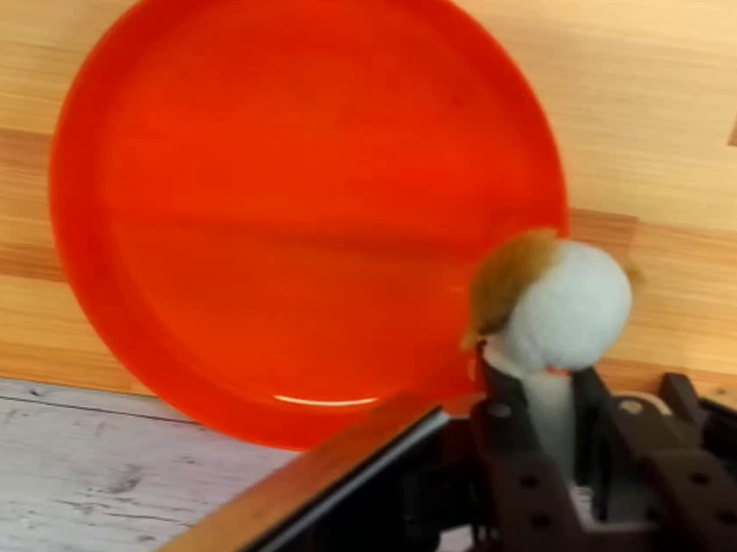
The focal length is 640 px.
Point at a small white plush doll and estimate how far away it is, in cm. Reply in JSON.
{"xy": [550, 285], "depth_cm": 13.9}
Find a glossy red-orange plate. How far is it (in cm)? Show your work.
Position in the image: (306, 157)
Endpoints: (54, 223), (562, 223)
Apparent span = 562 - 54 = 508 px
Physical span ≈ 18.8 cm
Distance from the camera = focal length · physical span / apparent span = 640 · 18.8 / 508 = 23.7 cm
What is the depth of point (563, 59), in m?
0.22
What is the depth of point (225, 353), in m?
0.27
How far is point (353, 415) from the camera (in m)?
0.28
